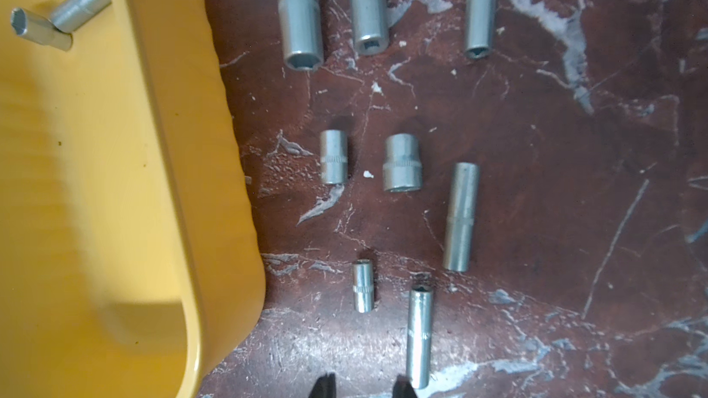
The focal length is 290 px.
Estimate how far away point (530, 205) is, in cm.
13.4
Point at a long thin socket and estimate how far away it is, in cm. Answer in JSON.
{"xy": [466, 171], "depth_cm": 12.9}
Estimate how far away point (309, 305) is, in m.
0.169
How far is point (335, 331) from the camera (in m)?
0.167
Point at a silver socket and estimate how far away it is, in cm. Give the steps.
Position in the image: (403, 166)
Edges: (384, 163), (420, 162)
Apparent span = sqrt((420 - 384)^2 + (163 - 162)^2) = 36 px
Real span: about 1.6 cm
Distance from the camera = focal length * real span / apparent span = 290 * 1.6 / 36 = 12.9 cm
